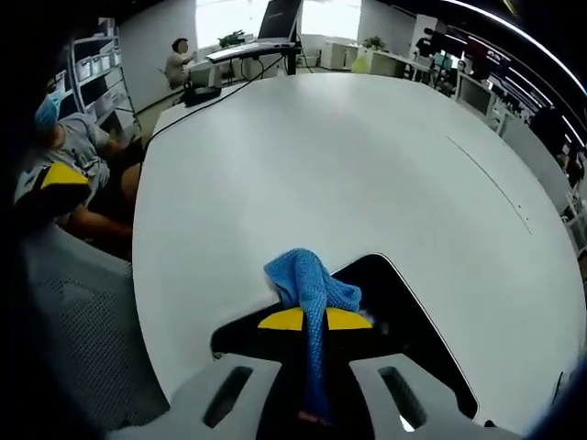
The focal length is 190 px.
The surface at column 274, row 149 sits 23.4 cm from the camera.
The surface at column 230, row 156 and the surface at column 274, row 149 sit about 5.8 cm from each other.
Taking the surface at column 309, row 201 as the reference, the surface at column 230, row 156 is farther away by 4.0 cm.
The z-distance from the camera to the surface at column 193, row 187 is 19.5 cm.
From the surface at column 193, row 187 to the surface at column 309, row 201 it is 13.7 cm.
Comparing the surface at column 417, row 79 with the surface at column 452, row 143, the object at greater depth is the surface at column 417, row 79.
